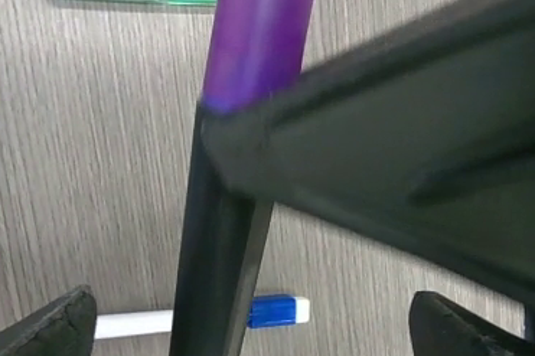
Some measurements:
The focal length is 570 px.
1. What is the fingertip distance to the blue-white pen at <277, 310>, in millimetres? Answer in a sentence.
The separation between the fingertips and the blue-white pen at <277, 310> measures 120mm.
